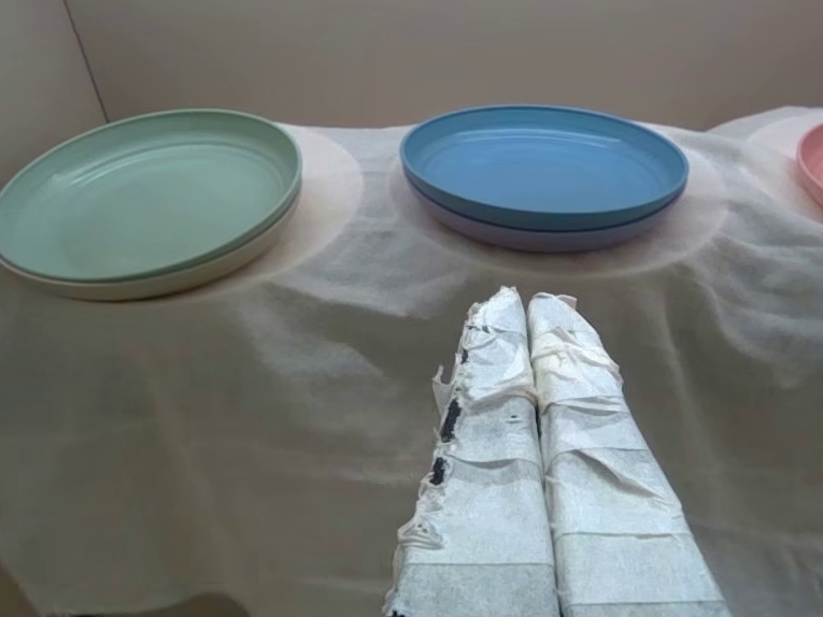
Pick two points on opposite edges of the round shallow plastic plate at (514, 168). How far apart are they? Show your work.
Real span ≈ 19.4 cm
Opposite edges: (405, 168), (687, 168)
Span in pixels = 687 - 405 = 282 px
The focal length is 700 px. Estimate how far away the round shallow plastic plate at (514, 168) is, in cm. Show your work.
Depth = focal length * real span / span in pixels = 700 * 19.4 / 282 = 48.2 cm
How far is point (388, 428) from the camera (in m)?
0.419
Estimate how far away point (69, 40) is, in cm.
60.9
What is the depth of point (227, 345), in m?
0.401
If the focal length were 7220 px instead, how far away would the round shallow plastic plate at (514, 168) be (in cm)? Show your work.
Depth = focal length * real span / span in pixels = 7220 * 19.4 / 282 = 496.7 cm
